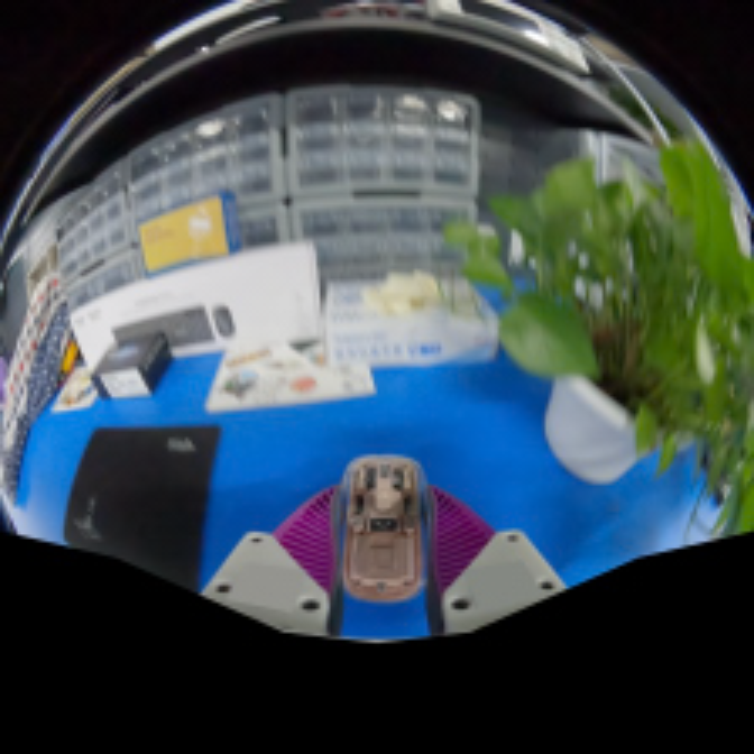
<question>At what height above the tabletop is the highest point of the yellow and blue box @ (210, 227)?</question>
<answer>8.9 in</answer>
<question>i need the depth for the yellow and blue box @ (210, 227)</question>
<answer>11.8 in</answer>
